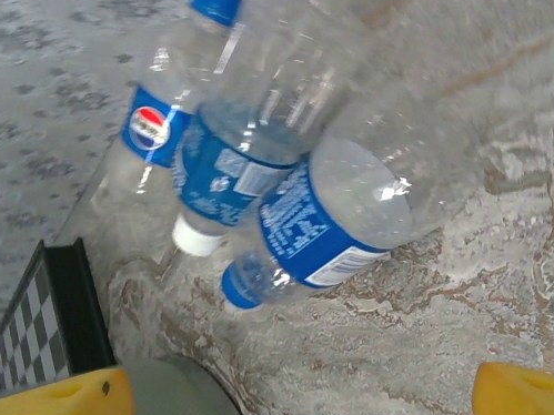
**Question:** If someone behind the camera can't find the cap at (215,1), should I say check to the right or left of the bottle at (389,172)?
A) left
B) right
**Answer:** A) left

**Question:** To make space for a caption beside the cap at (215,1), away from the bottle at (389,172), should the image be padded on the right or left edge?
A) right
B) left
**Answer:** B) left

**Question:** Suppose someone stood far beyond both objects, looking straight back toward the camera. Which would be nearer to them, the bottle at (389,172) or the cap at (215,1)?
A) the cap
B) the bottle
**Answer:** A) the cap

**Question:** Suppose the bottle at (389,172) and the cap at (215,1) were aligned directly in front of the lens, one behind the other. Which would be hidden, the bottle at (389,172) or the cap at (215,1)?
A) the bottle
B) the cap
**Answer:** B) the cap

